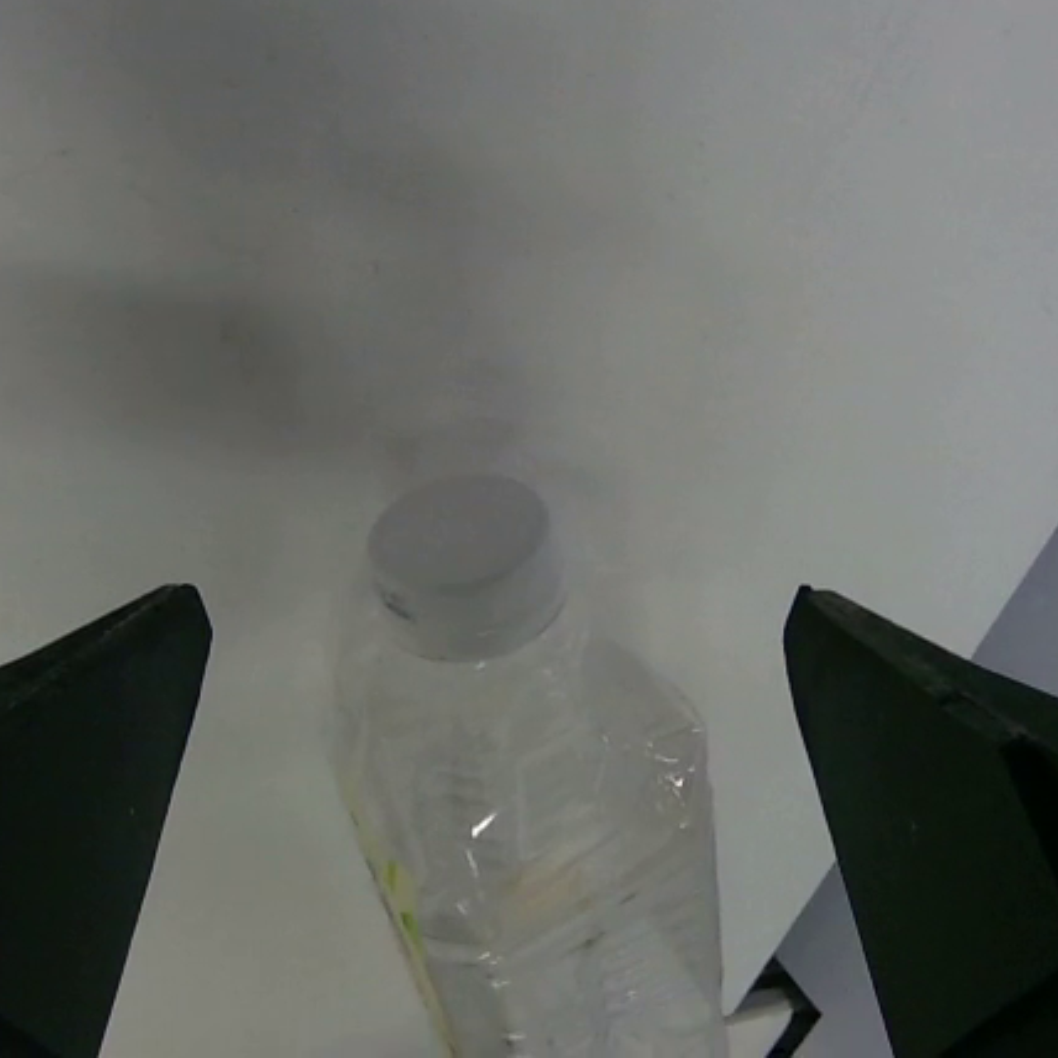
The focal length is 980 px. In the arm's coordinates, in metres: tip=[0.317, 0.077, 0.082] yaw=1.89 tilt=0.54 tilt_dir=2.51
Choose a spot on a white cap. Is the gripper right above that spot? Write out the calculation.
White cap: at (465, 569)
Going straight down, the gripper lands at: (329, 380)
Offset right in the picture ≈ 0.031 m
Offset up in the picture ≈ -0.063 m
Picture right, in the arm's axes = (cos(yaw), sin(yaw)) = (cos(1.89), sin(1.89)) = (-0.314, 0.949)
Picture up, in the arm's axes = (-sin(yaw), cos(yaw)) = (-0.949, -0.314)
Move = offset right × picture right + offset up × picture up = 0.031 × (-0.314, 0.949) + (-0.063) × (-0.949, -0.314) = (0.050, 0.049) m
Goal = tip + move = (0.317, 0.077) + (0.050, 0.049) = (0.367, 0.126) m
Length of the move = √(0.050² + 0.049²) = 0.070 m
Lined up (within 0.02 m)? 0.070 ≥ 0.02, so no
